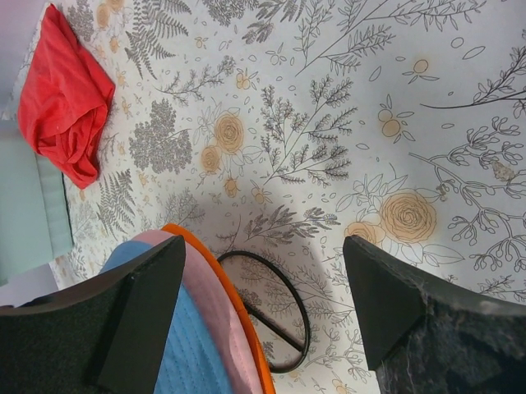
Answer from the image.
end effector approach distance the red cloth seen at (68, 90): 12.0 inches
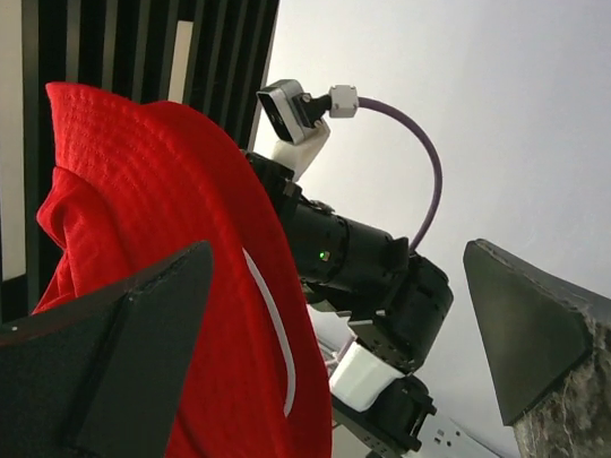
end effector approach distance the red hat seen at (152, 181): 2.3 inches
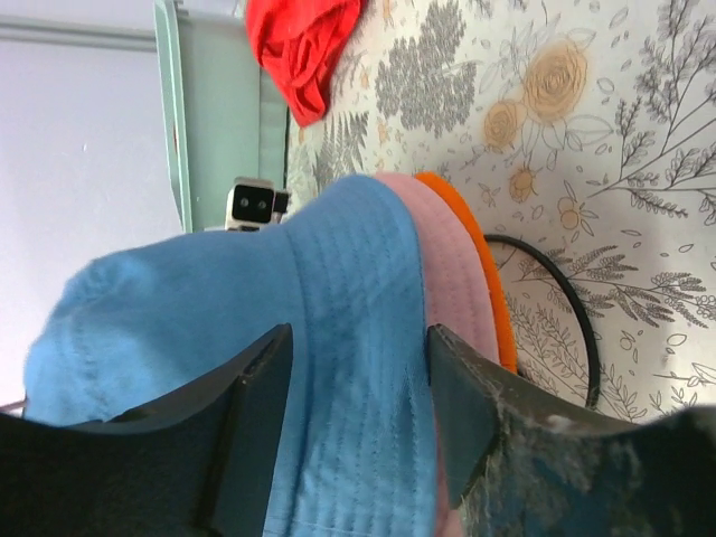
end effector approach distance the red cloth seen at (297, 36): 14.9 inches
